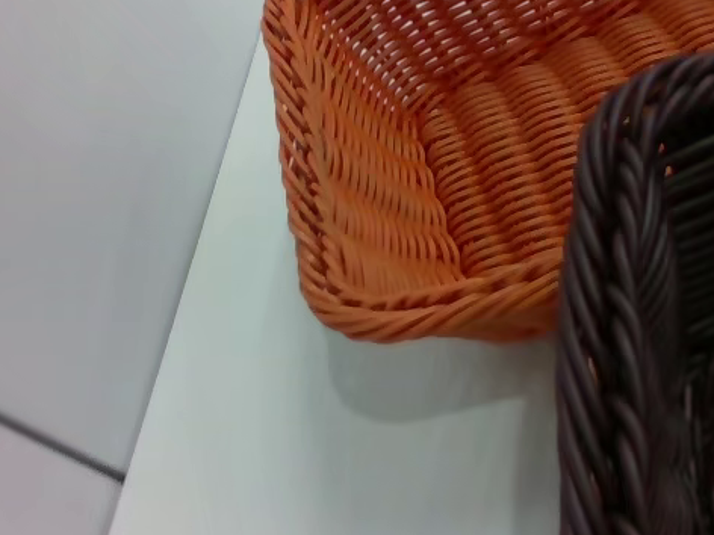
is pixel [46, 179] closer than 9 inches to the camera Nope.
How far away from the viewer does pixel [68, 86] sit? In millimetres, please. Depth: 394 millimetres.
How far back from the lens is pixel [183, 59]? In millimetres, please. Depth: 464 millimetres.
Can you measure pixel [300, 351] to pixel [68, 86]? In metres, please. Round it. Roughly 0.15 metres.
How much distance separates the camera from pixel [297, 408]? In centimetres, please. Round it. 40 centimetres.
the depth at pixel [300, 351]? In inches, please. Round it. I'd estimate 16 inches.
